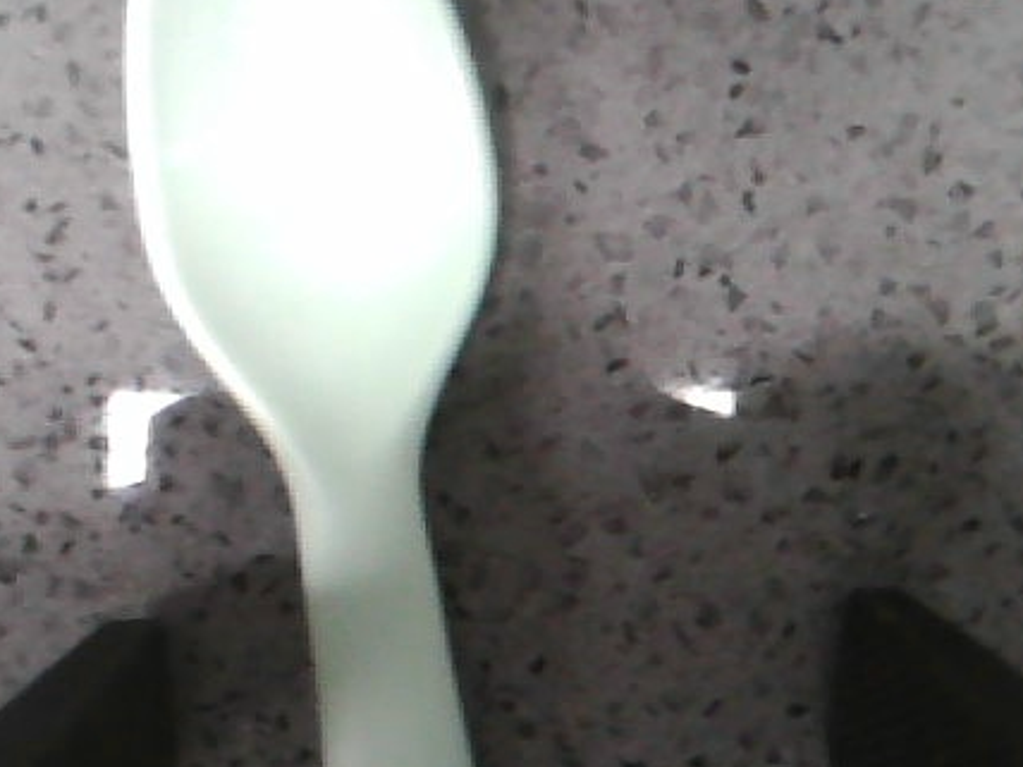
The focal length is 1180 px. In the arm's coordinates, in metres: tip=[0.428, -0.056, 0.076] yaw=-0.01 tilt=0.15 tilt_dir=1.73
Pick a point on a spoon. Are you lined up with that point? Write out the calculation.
Spoon: pixel (302, 99)
Where the gripper would land: (501, 659)
Gap right in the picture ≈ -0.019 m
Gap up in the picture ≈ 0.057 m
Picture right, in the arm's axes = (cos(yaw), sin(yaw)) = (cos(-0.01), sin(-0.01)) = (1.000, -0.010)
Picture up, in the arm's axes = (-sin(yaw), cos(yaw)) = (0.010, 1.000)
Move = gap right × picture right + gap up × picture up = -0.019 × (1.000, -0.010) + 0.057 × (0.010, 1.000) = (-0.018, 0.057) m
Target = tip + move = (0.428, -0.056) + (-0.018, 0.057) = (0.410, 0.001) m
Distance to move = √((-0.018)² + 0.057²) = 0.060 m
Lined up (within 0.02 m)? 0.060 ≥ 0.02, so no
